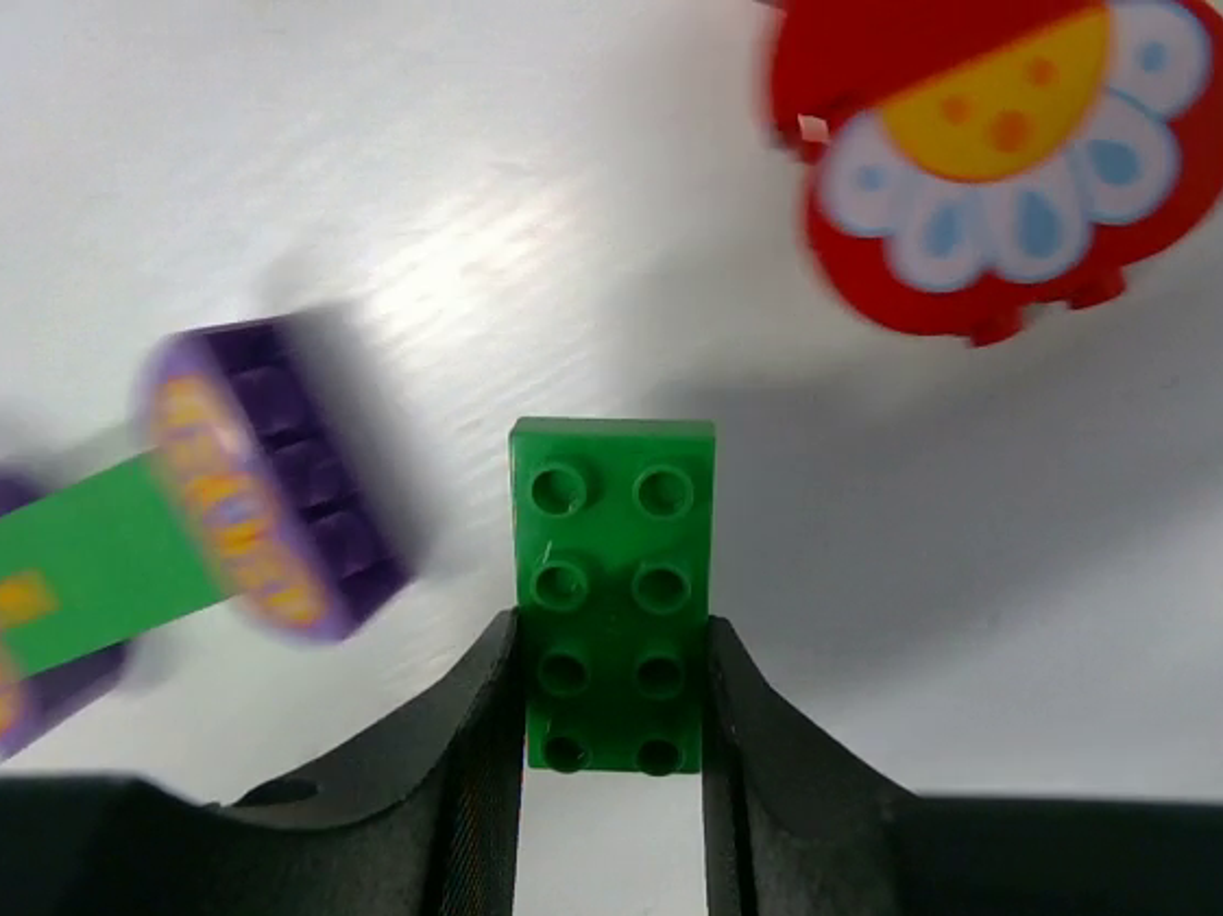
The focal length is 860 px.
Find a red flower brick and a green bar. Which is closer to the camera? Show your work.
Red flower brick: at (1006, 153), depth ≈ 12.3 cm
Green bar: at (155, 535), depth ≈ 16.5 cm
Compare the depths: 12.3 < 16.5
Closer: red flower brick
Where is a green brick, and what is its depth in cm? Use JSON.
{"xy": [613, 546], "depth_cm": 12.8}
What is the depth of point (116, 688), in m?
0.217
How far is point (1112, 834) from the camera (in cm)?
3.4
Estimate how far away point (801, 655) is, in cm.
18.6
